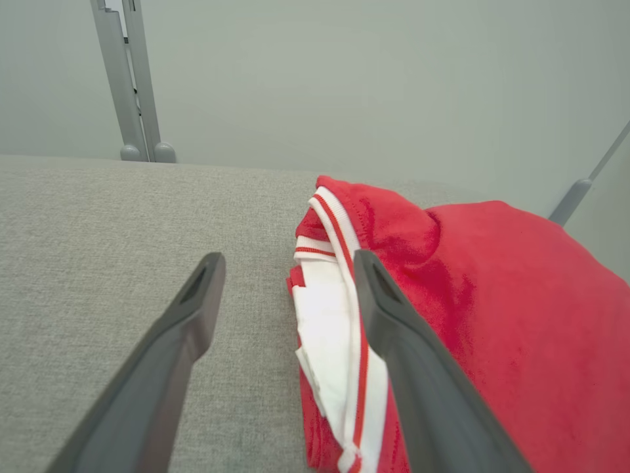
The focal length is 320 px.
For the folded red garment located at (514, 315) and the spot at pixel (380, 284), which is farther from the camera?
The folded red garment located at (514, 315).

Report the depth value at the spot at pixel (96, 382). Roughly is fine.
0.15 m.

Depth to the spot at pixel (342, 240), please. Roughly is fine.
0.19 m.

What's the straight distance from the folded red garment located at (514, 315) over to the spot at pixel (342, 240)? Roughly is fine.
0.09 m.

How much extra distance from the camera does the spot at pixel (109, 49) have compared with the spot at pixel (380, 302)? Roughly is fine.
0.42 m.

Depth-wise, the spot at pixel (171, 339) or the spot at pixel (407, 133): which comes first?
The spot at pixel (171, 339).

